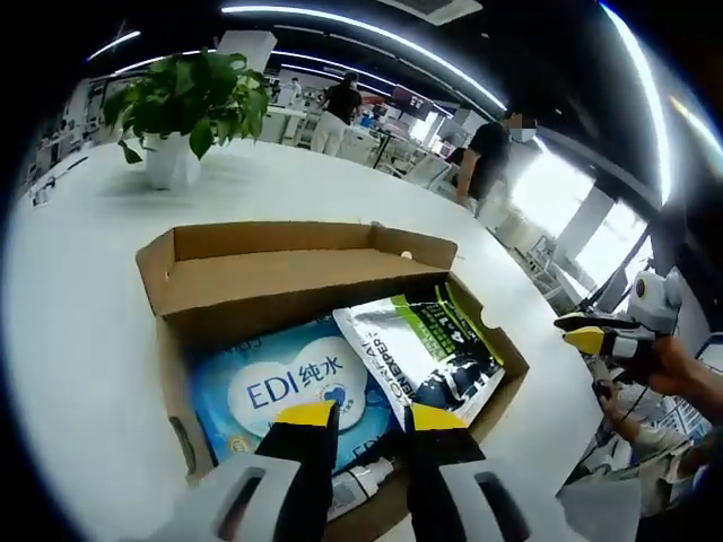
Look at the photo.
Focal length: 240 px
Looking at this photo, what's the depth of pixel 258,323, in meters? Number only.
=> 0.157
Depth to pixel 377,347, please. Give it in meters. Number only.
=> 0.177
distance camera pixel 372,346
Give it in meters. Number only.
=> 0.175
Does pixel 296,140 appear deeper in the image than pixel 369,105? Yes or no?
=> no
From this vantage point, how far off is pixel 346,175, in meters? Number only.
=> 0.711
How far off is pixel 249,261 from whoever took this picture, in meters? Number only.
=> 0.224
